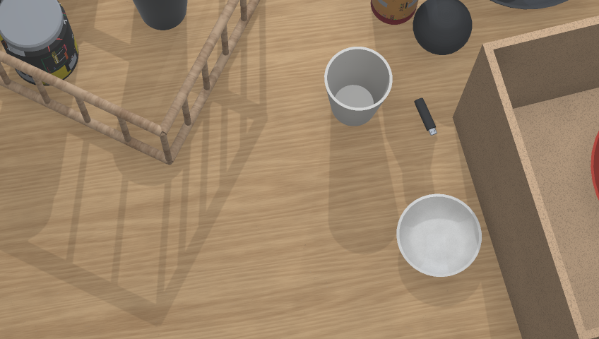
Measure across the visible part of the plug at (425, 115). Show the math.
Real size ≈ 4.4 cm
Edges: (418, 99), (434, 134)
Size in pixels = √((434 - 418)² + (134 - 99)²) = 38 px
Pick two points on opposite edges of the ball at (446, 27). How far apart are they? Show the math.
Real size ≈ 6.6 cm
Edges: (412, 27), (472, 27)
Size in pixels = 472 - 412 = 60 px
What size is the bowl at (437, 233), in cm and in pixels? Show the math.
Real size ≈ 9.2 cm
Edges: (409, 205), (469, 265)
Size in pixels = √((469 - 409)² + (265 - 205)²) = 85 px
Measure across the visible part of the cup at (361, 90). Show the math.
Real size ≈ 8.5 cm
Edges: (350, 47), (369, 120)
Size in pixels = √((369 - 350)² + (120 - 47)²) = 75 px
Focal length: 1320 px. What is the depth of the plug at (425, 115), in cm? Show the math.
Depth = focal length · real size / size in pixels = 1320 · 4.4 / 38 = 152.8 cm
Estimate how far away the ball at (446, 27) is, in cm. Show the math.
Depth = focal length · real size / size in pixels = 1320 · 6.6 / 60 = 145.2 cm
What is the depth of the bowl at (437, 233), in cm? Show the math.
Depth = focal length · real size / size in pixels = 1320 · 9.2 / 85 = 142.9 cm
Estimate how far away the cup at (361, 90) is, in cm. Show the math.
Depth = focal length · real size / size in pixels = 1320 · 8.5 / 75 = 149.6 cm
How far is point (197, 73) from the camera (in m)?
1.387
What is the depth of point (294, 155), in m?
1.477
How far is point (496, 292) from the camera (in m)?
1.437
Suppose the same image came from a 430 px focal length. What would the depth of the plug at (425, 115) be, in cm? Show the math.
Depth = focal length · real size / size in pixels = 430 · 4.4 / 38 = 49.8 cm
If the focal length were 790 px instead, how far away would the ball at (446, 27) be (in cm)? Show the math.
Depth = focal length · real size / size in pixels = 790 · 6.6 / 60 = 86.9 cm
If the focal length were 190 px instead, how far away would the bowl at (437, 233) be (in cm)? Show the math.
Depth = focal length · real size / size in pixels = 190 · 9.2 / 85 = 20.6 cm
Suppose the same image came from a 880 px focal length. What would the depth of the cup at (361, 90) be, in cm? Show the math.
Depth = focal length · real size / size in pixels = 880 · 8.5 / 75 = 99.7 cm
